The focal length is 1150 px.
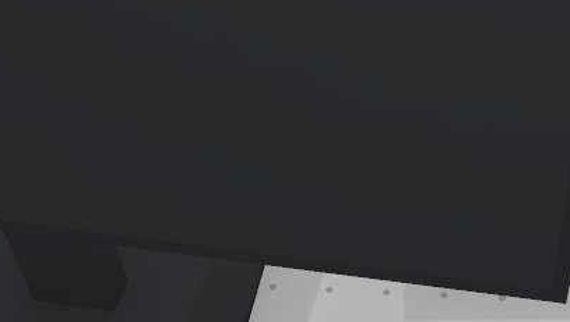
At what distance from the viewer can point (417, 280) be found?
2.021 ft

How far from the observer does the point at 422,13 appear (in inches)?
18.77

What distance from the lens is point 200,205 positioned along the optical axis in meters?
0.608

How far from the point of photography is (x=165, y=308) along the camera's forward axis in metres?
0.723

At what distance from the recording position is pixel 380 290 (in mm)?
732

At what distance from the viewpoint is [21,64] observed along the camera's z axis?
0.556m

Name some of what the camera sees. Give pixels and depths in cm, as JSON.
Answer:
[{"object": "monitor", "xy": [178, 112], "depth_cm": 55.7}]

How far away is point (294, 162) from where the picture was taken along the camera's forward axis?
56.5 cm
